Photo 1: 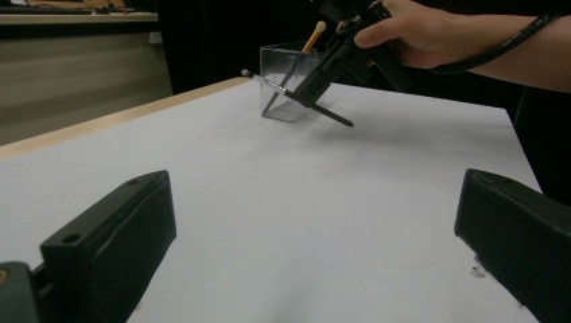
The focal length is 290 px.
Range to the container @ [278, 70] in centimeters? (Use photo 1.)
41.1

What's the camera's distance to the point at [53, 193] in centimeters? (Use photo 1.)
25.8

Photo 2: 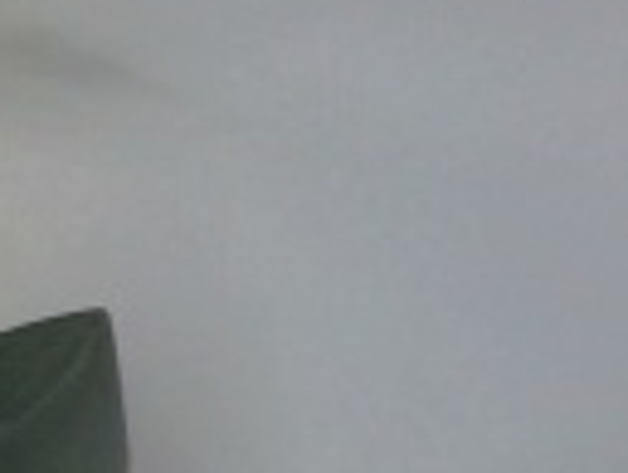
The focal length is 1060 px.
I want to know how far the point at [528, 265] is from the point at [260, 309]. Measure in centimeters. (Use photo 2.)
7.3

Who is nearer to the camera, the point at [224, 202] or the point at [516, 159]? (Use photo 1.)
point at [224, 202]

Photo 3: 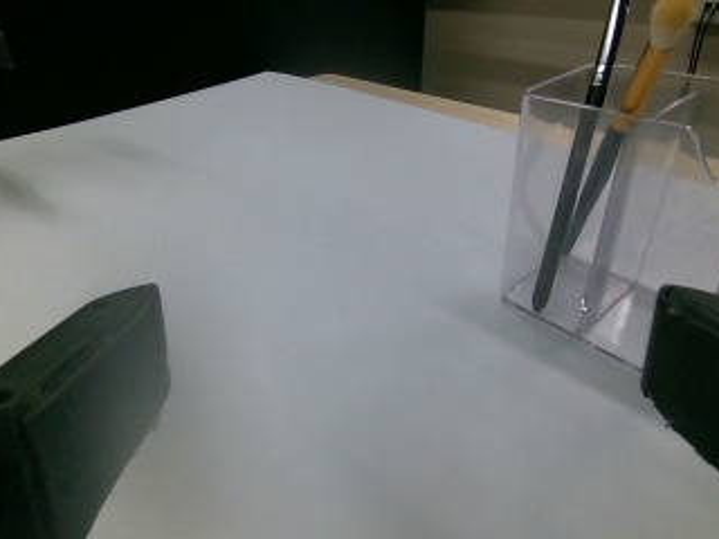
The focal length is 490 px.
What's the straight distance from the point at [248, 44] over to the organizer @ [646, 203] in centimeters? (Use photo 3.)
93.8

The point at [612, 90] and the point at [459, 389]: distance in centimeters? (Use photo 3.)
14.4

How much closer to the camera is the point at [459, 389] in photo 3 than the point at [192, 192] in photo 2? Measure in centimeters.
16.1

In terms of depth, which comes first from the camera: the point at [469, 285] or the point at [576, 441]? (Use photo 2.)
point at [576, 441]

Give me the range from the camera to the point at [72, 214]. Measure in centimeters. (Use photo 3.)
35.1

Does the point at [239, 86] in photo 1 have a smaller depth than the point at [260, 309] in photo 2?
No.

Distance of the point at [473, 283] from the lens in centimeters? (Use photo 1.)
19.6

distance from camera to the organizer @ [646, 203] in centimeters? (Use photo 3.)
16.5

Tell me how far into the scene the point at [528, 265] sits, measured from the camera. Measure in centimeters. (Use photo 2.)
28.4

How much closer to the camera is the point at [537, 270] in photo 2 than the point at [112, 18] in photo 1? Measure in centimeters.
88.6

